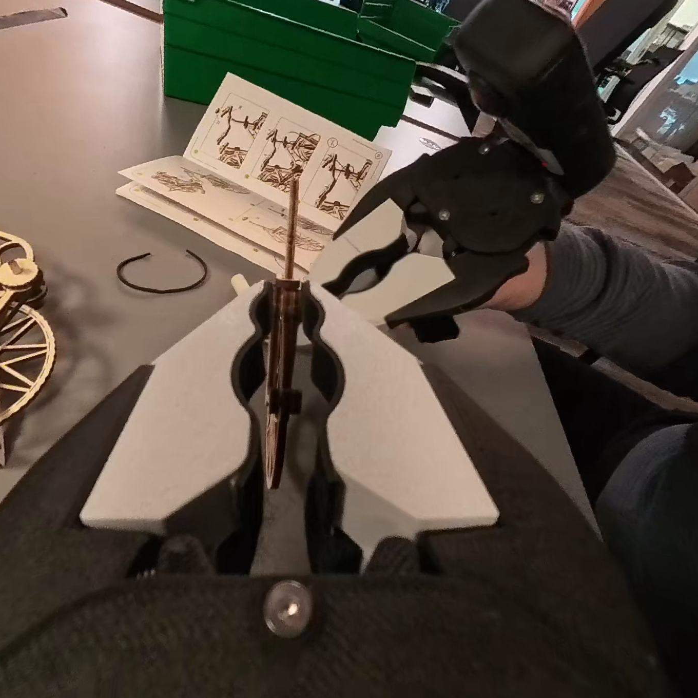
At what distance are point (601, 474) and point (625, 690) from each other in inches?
15.55

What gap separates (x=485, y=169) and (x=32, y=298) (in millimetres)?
232

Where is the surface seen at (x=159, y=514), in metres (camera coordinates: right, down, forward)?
(-0.030, 0.026, 0.062)

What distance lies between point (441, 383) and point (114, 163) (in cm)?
33.0

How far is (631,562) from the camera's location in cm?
31.8

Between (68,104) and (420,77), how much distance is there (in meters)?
0.846

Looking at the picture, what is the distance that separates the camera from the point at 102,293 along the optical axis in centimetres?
21.5

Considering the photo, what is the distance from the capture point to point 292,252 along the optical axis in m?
0.151

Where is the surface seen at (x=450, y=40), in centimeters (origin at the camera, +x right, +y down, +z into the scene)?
(3.7, -11.7, 15.7)

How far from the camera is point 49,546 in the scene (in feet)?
0.184

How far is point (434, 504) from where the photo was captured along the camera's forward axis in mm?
70

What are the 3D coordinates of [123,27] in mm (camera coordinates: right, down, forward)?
(-311, -441, 505)

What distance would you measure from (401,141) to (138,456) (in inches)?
24.52

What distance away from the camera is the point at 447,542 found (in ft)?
0.216

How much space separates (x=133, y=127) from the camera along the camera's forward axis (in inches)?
13.55

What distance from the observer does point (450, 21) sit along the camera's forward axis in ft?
3.619

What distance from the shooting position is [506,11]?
145 mm
